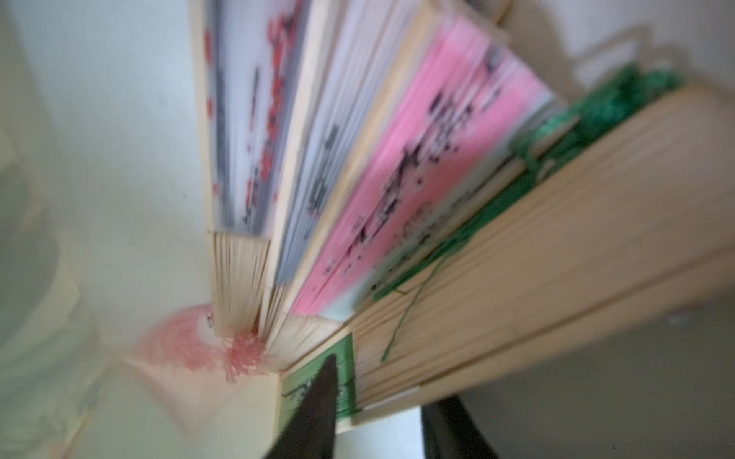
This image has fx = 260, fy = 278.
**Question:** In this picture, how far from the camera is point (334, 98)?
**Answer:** 61 mm

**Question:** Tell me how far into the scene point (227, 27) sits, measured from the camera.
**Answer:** 54 mm

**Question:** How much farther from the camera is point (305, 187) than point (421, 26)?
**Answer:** 35 mm

